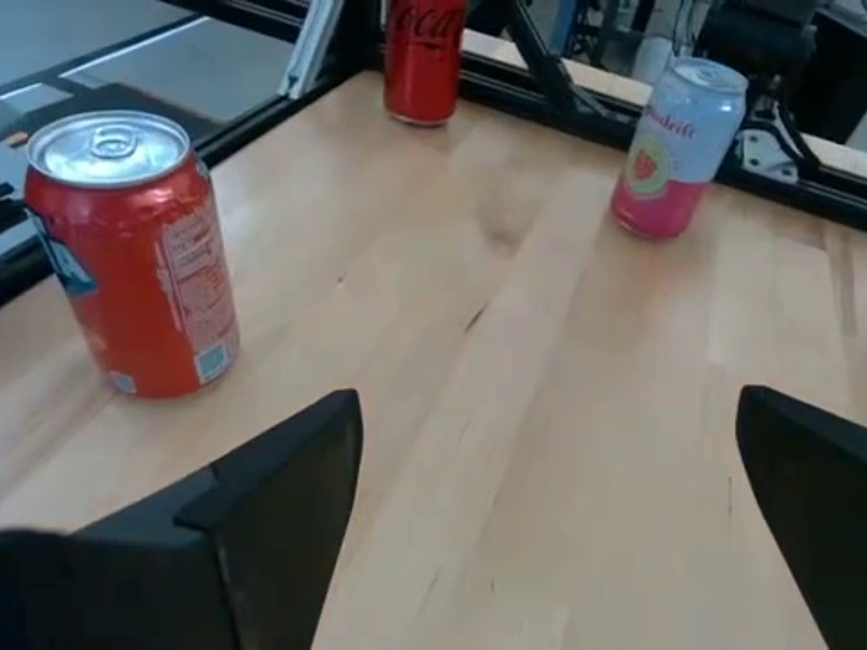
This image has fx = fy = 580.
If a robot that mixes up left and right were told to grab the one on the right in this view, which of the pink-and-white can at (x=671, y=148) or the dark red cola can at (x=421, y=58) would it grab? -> The dark red cola can.
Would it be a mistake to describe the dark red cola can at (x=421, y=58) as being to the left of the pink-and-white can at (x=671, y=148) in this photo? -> No.
